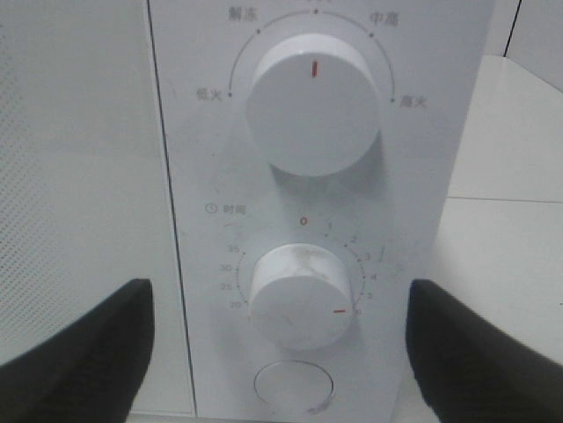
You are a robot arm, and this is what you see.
Query: nearer the camera? point [26, 260] or point [322, 98]
Result: point [322, 98]
Query: how far past point [130, 318] is point [275, 357], depth-wise
[m]
Result: approximately 0.093 m
Query: What's the distance between point [179, 270] and point [322, 98], in m?
Result: approximately 0.092 m
Query: Along the viewing direction, how far away is point [186, 351], in m?
Result: approximately 0.193 m
